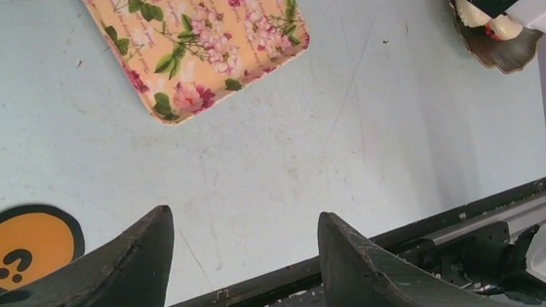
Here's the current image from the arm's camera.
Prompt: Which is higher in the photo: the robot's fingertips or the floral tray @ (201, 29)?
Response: the floral tray @ (201, 29)

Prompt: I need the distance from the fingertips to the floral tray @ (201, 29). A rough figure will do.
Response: 332 millimeters

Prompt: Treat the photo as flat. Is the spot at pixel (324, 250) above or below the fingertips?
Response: below

